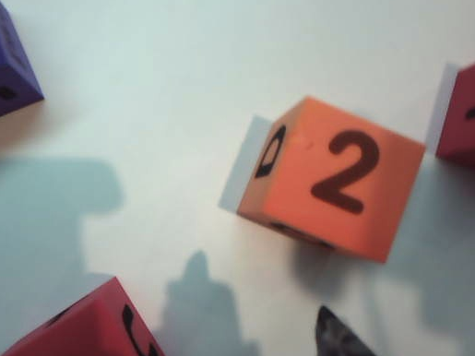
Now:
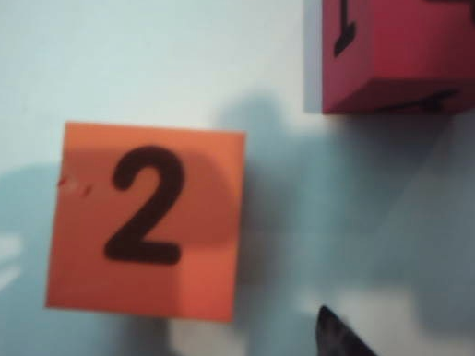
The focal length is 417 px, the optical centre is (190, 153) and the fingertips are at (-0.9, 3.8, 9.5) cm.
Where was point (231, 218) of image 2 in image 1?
[403, 196]
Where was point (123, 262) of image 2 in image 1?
[322, 201]
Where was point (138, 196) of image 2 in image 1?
[344, 162]
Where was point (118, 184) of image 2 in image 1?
[332, 149]
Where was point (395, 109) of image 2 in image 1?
out of view
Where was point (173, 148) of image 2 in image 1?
[376, 138]
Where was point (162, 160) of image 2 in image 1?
[366, 143]
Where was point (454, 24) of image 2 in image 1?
out of view
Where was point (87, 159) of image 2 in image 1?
[315, 124]
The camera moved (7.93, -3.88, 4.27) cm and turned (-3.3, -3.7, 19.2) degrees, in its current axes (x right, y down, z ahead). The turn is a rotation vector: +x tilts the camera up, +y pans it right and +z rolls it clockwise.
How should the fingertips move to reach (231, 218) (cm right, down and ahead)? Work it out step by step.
Match in image 1: (403, 196)
Lens distortion: small
With the camera's turn undone = (403, 196) rotated by (3.3, 3.7, -19.2) degrees = (436, 94)
Parallax in x = 436 - 231 = 205 px
Pixels from centre = 436 - 190 = 246 px
Depth = (focal length * move right - pixels from centre * move ahead) / parallax = (417 * 7.93 - 246 * 4.27) / 205 = (3306.81 - 1050.42) / 205 = 2256.39 / 205 = 11.0 cm
Right of the camera = (x - centre x) * depth / focal length = (231 - 190) * 11.0 / 417 = 1.1 cm
Down from the camera = (y - centre y) * depth / focal length = (218 - 153) * 11.0 / 417 = 1.7 cm
From the fingertips = (right, down, depth) - fingertips = (1.1, 1.7, 11.0) - (-0.9, 3.8, 9.5) = (2.0, -2.1, 1.5) cm
Between the fingers? no
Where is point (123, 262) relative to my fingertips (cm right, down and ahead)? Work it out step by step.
Match in image 1: (322, 201)
Lens distortion: small
With the camera's turn undone = (322, 201) rotated by (3.3, 3.7, -19.2) degrees = (356, 127)
Parallax in x = 356 - 123 = 233 px
Pixels from centre = 356 - 190 = 166 px
Depth = (focal length * move right - pixels from centre * move ahead) / parallax = (417 * 7.93 - 166 * 4.27) / 233 = (3306.81 - 708.82) / 233 = 2597.99 / 233 = 11.2 cm
Right of the camera = (x - centre x) * depth / focal length = (123 - 190) * 11.2 / 417 = -1.8 cm
Down from the camera = (y - centre y) * depth / focal length = (262 - 153) * 11.2 / 417 = 2.9 cm
From the fingertips = (right, down, depth) - fingertips = (-1.8, 2.9, 11.2) - (-0.9, 3.8, 9.5) = (-0.9, -0.9, 1.7) cm
Between the fingers? no
